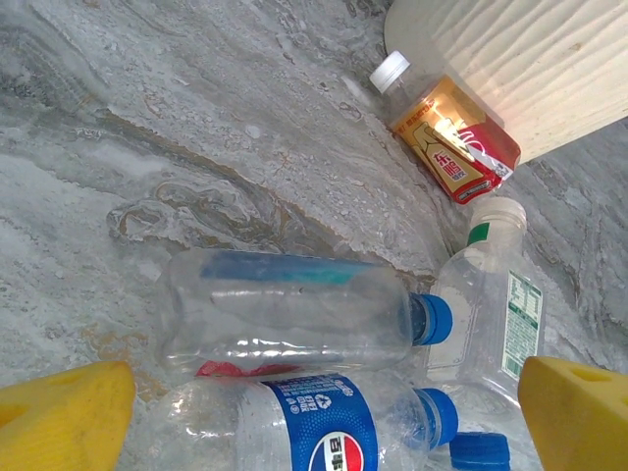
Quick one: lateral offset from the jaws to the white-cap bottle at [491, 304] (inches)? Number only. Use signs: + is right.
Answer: +4.0
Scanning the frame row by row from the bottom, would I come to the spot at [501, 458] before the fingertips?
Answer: yes
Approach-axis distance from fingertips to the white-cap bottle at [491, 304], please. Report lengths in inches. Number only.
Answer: 4.8
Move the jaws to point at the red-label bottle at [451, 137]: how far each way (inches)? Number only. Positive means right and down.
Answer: (+3.8, -0.5)
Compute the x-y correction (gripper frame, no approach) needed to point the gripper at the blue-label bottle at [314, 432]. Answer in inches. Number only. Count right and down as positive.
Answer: (-0.1, +2.4)
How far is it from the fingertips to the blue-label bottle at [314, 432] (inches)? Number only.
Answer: 2.8
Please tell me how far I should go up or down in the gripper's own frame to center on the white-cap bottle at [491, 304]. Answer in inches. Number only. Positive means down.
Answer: +2.6
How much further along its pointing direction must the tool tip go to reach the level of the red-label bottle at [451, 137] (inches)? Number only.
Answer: 8.9
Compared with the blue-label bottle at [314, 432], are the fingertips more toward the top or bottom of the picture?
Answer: top
